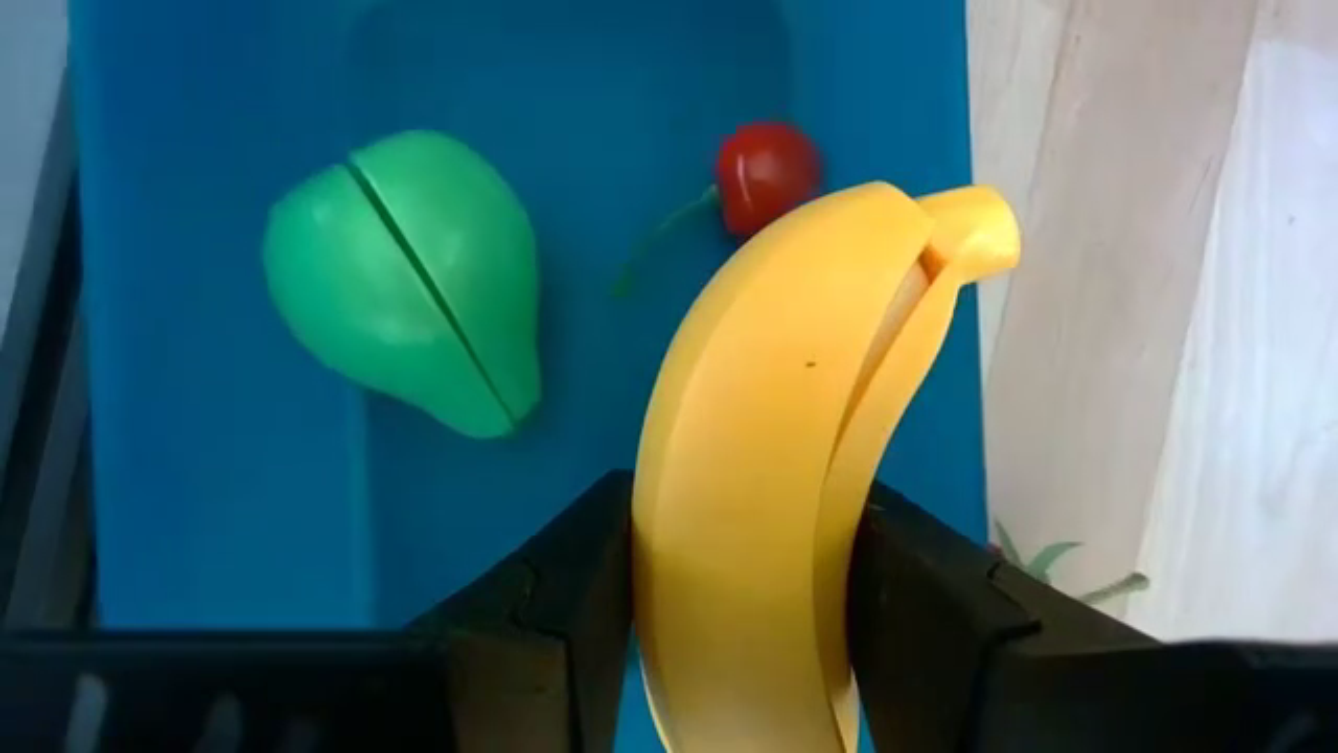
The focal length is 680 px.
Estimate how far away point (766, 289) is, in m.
0.073
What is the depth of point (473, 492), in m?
0.153
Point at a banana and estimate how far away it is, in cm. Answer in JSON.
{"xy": [785, 440], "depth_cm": 7.2}
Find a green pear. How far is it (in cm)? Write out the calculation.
Pixel: (398, 283)
Edges: (269, 288), (539, 282)
Size in the image = √((539 − 269)² + (288 − 282)²) = 270 px
True size ≈ 4.6 cm
Distance = focal length × true size / size in the image = 680 × 4.6 / 270 = 11.6 cm
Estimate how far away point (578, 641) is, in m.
0.063
